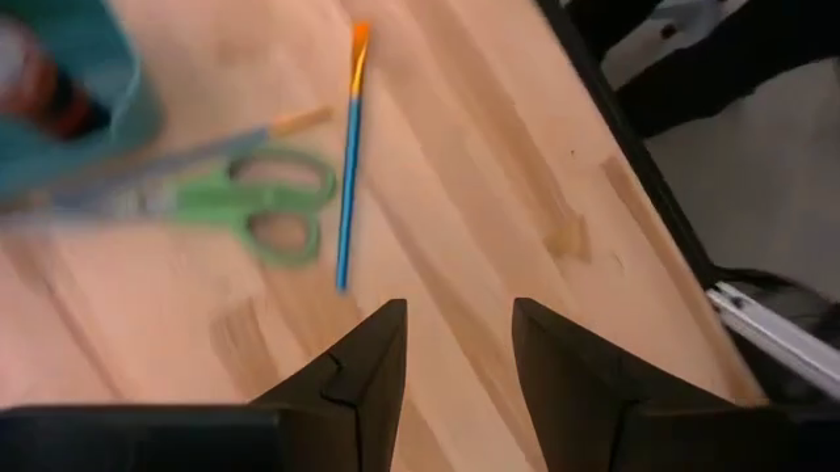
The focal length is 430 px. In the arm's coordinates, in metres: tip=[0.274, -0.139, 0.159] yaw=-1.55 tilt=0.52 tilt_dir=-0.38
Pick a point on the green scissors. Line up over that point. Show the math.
Green scissors: at (263, 215)
Spot straight below the gripper: (383, 302)
Error right in the picture ≈ -0.076 m
Error up in the picture ≈ 0.055 m
Picture right, in the arm's axes = (cos(yaw), sin(yaw)) = (cos(-1.55), sin(-1.55)) = (0.021, -1.000)
Picture up, in the arm's axes = (-sin(yaw), cos(yaw)) = (1.000, 0.021)
Move = error right * picture right + error up * picture up = -0.076 * (0.021, -1.000) + 0.055 * (1.000, 0.021) = (0.053, 0.077) m
Goal = tip + move = (0.274, -0.139) + (0.053, 0.077) = (0.327, -0.062) m
Length of the move = sqrt(0.053^2 + 0.077^2) = 0.093 m
Lined up already (within 0.02 m)? 0.093 >= 0.02, so no
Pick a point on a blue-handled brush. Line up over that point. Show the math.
Blue-handled brush: at (349, 165)
Spot straight below the gripper: (383, 302)
Error right in the picture ≈ -0.023 m
Error up in the picture ≈ 0.090 m
Picture right, in the arm's axes = (cos(yaw), sin(yaw)) = (cos(-1.55), sin(-1.55)) = (0.021, -1.000)
Picture up, in the arm's axes = (-sin(yaw), cos(yaw)) = (1.000, 0.021)
Move = error right * picture right + error up * picture up = -0.023 * (0.021, -1.000) + 0.090 * (1.000, 0.021) = (0.090, 0.025) m
Goal = tip + move = (0.274, -0.139) + (0.090, 0.025) = (0.364, -0.114) m
Length of the move = sqrt(0.090^2 + 0.025^2) = 0.093 m
Lined up already (within 0.02 m)? 0.093 >= 0.02, so no
